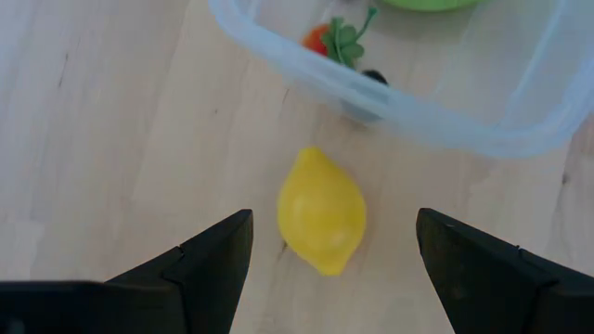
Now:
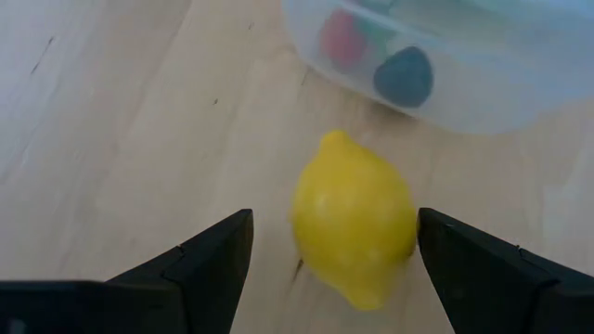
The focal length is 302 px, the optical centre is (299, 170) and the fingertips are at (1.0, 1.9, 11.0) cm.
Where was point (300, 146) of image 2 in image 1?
[284, 150]
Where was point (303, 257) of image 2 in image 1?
[287, 241]
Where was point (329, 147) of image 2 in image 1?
[304, 164]
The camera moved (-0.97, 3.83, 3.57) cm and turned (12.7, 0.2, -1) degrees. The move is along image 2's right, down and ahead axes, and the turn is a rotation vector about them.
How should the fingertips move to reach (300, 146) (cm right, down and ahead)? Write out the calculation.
In image 1: (284, 150)
Lens distortion: small
Corrected for the turn = (284, 150) rotated by (-12.7, -0.2, 1) degrees = (283, 217)
Parallax in y = 217 − 146 = 71 px
Pixels from centre = 217 − 170 = 47 px
Depth = (focal length × move down − pixels from centre × move ahead) ÷ parallax = (302 × 3.83 − 47 × 3.57) ÷ 71 = (1156.66 − 167.79) ÷ 71 = 988.87 ÷ 71 = 13.9 cm
Right of the camera = (x − centre x) × depth ÷ focal length = (300 − 299) × 13.9 ÷ 302 = 0.0 cm
Down from the camera = (y − centre y) × depth ÷ focal length = (146 − 170) × 13.9 ÷ 302 = -1.1 cm
Offset = (right, down, depth) − fingertips = (0.0, -1.1, 13.9) − (1.0, 1.9, 11.0) = (-1.0, -3.0, 2.9) cm
Between the fingers? no
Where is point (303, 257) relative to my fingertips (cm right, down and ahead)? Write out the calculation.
In image 1: (287, 241)
Lens distortion: small
Corrected for the turn = (287, 241) rotated by (-12.7, -0.2, 1) degrees = (283, 317)
Parallax in y = 317 − 257 = 60 px
Pixels from centre = 317 − 170 = 147 px
Depth = (focal length × move down − pixels from centre × move ahead) ÷ parallax = (302 × 3.83 − 147 × 3.57) ÷ 60 = (1156.66 − 524.79) ÷ 60 = 631.87 ÷ 60 = 10.5 cm
Right of the camera = (x − centre x) × depth ÷ focal length = (303 − 299) × 10.5 ÷ 302 = 0.1 cm
Down from the camera = (y − centre y) × depth ÷ focal length = (257 − 170) × 10.5 ÷ 302 = 3.0 cm
Offset = (right, down, depth) − fingertips = (0.1, 3.0, 10.5) − (1.0, 1.9, 11.0) = (-0.9, 1.1, -0.5) cm
Between the fingers? yes
